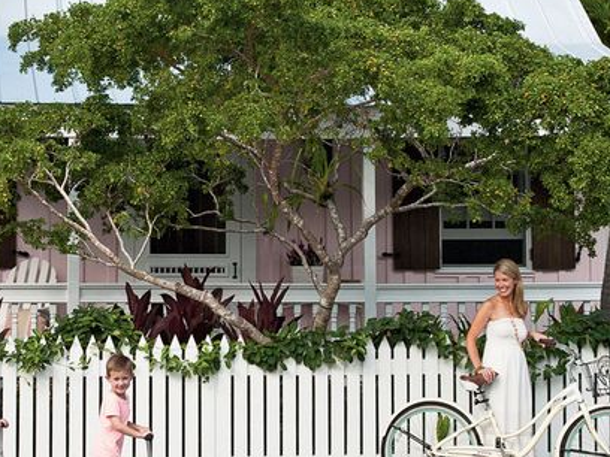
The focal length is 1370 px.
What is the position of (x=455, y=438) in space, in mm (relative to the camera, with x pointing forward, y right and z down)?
(9164, 993, 1391)

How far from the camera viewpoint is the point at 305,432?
9605mm

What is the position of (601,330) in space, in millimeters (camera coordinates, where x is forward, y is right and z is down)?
(9962, 2122, 733)

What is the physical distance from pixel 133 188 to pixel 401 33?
84.8 inches

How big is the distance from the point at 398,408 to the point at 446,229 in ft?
19.5

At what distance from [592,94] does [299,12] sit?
198 centimetres

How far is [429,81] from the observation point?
28.4ft

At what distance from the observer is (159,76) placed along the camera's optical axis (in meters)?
9.27

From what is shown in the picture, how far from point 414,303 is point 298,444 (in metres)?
4.45

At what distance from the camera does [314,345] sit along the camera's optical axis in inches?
379

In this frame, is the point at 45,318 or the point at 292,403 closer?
the point at 292,403

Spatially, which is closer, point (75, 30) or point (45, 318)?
point (75, 30)

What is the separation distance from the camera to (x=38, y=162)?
943 cm

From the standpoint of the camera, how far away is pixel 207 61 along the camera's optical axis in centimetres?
903

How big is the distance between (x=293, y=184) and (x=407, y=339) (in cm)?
155

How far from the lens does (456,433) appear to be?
9125mm

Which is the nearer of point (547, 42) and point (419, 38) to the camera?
point (419, 38)

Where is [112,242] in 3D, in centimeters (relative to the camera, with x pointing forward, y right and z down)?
(1474, -207, 15)

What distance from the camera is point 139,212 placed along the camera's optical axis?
10.4 metres

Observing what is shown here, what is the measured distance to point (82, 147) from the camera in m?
9.96

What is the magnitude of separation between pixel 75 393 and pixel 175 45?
2.47 meters
